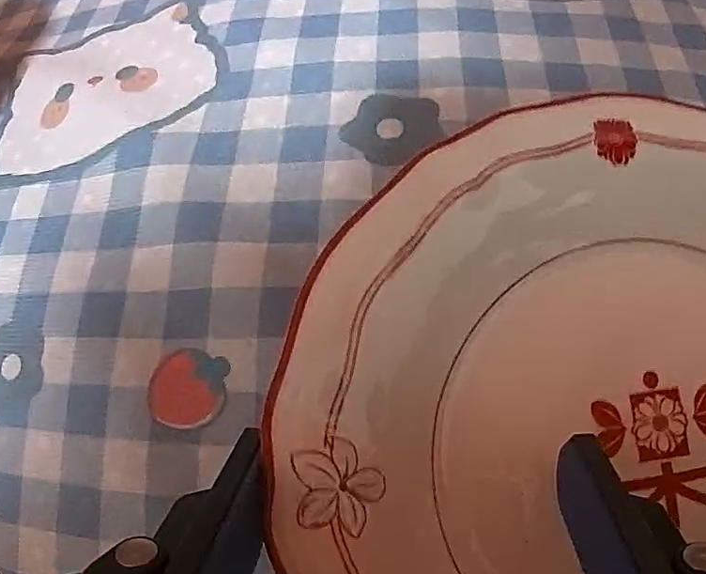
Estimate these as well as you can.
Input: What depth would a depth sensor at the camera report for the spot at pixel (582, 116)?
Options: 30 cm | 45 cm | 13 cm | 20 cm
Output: 13 cm
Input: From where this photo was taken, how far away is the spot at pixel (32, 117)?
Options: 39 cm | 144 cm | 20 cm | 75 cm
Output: 20 cm
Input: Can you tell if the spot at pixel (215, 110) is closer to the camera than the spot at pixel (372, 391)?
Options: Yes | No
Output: No
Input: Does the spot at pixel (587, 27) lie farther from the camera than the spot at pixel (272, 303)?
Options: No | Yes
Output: Yes
